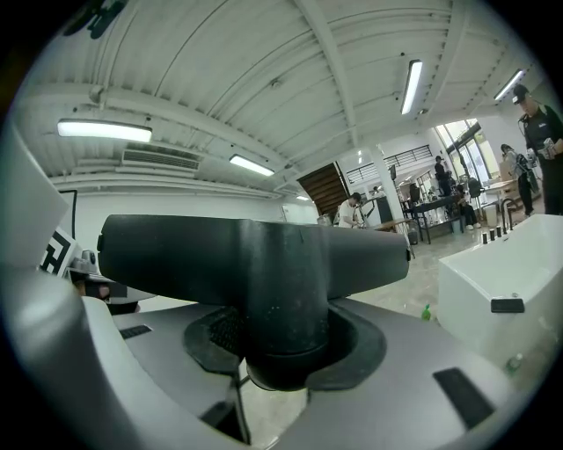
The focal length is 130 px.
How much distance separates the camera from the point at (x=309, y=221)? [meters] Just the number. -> 6.07
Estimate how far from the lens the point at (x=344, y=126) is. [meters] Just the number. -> 2.19
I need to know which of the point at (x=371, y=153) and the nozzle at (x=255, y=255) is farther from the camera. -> point at (x=371, y=153)
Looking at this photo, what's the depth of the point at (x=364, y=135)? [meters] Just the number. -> 2.60
